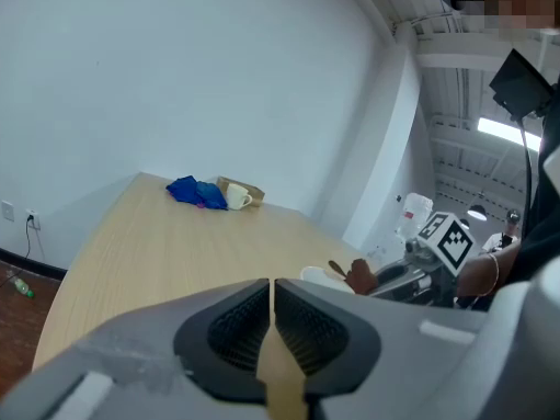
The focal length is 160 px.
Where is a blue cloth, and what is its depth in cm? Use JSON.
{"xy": [184, 190], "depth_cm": 54.9}
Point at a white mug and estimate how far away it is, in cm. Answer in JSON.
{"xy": [238, 197], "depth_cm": 63.5}
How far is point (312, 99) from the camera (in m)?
0.875
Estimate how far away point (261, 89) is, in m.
0.744
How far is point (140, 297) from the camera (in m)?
0.165
